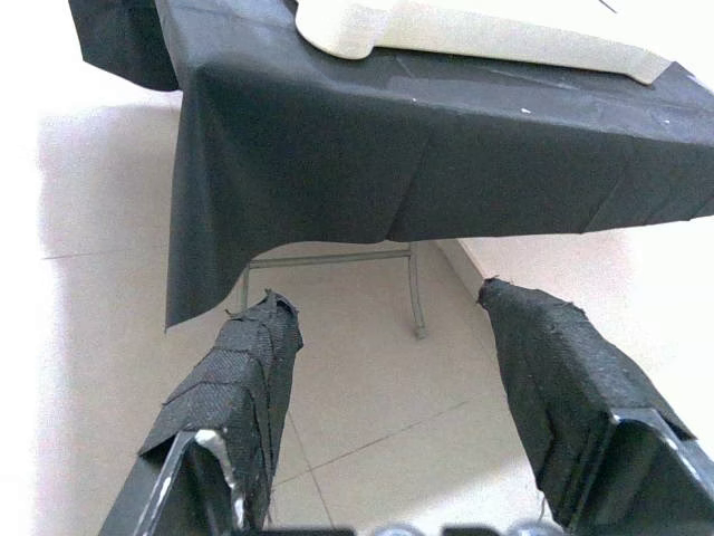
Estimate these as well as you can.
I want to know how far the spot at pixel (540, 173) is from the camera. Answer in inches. roughly 16.5 in
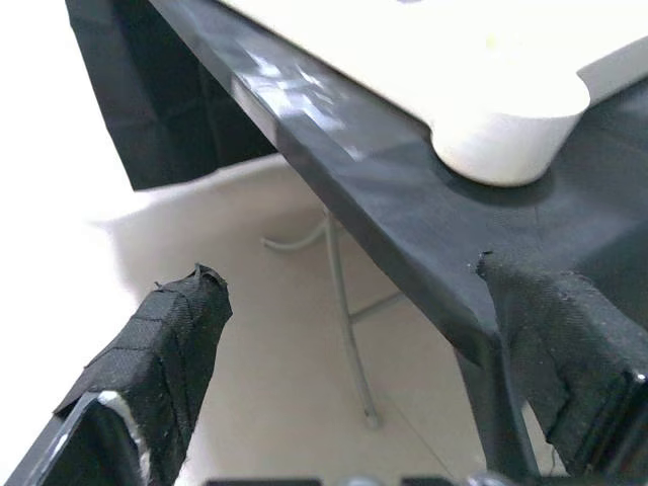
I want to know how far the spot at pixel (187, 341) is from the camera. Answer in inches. roughly 3.1 in
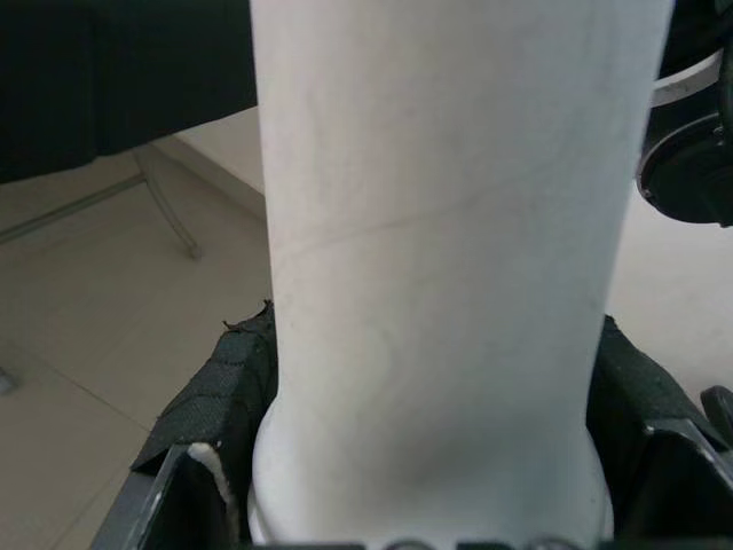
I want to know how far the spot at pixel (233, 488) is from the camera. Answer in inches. roughly 2.5 in
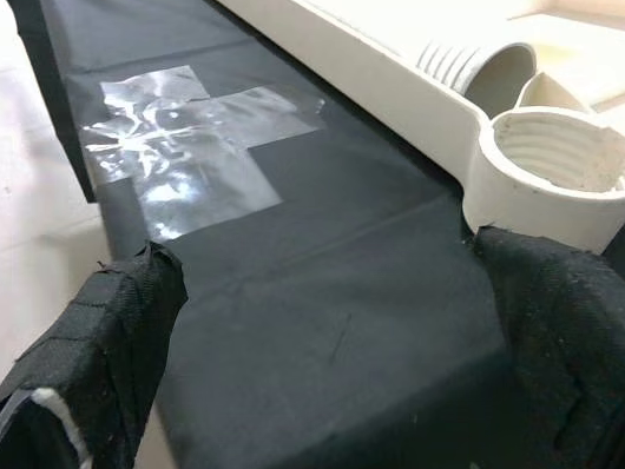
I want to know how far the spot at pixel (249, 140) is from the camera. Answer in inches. roughly 10.4 in
